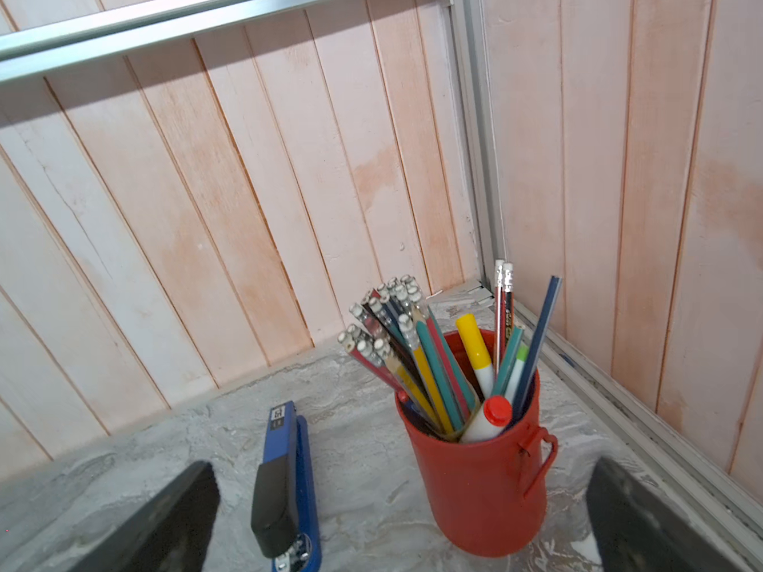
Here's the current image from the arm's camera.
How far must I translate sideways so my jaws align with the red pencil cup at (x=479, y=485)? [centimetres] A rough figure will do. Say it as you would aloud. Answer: right by four centimetres
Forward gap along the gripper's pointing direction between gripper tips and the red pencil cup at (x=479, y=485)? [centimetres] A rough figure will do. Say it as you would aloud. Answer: eight centimetres
